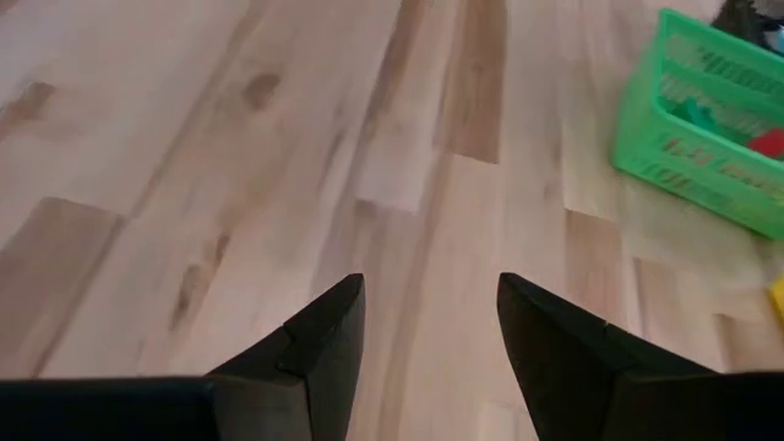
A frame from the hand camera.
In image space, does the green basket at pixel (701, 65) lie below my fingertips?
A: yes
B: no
B: no
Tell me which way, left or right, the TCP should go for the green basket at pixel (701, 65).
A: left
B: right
B: right
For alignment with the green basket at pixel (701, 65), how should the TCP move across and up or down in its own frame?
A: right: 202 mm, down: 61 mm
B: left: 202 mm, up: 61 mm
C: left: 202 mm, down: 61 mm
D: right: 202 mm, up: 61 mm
D: right: 202 mm, up: 61 mm
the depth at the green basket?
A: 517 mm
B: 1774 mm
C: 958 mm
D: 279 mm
D: 279 mm
